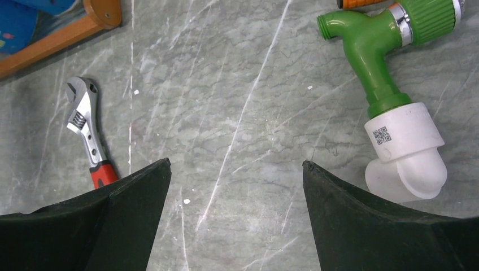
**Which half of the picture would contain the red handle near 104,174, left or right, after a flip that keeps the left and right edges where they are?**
Left.

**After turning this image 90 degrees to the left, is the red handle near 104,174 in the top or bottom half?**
Bottom.

